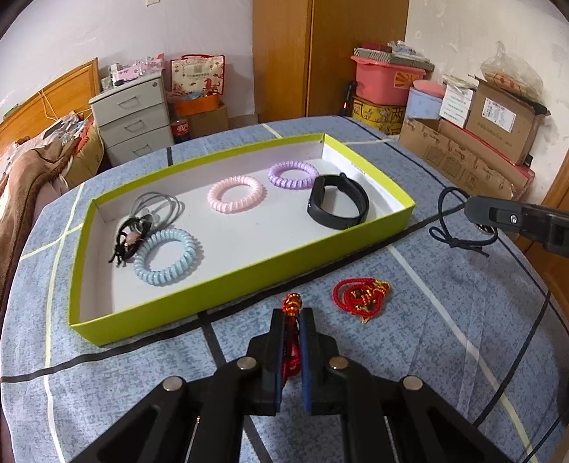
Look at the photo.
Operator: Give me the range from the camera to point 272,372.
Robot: 7.0 centimetres or so.
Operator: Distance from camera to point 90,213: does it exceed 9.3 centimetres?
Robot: Yes.
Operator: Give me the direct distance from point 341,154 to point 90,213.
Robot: Just about 27.4 centimetres.
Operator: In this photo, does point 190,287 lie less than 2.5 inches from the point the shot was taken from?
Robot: No.
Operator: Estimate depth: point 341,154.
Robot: It's 25.8 centimetres away.
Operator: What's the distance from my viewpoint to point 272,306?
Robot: Close to 14.8 centimetres.
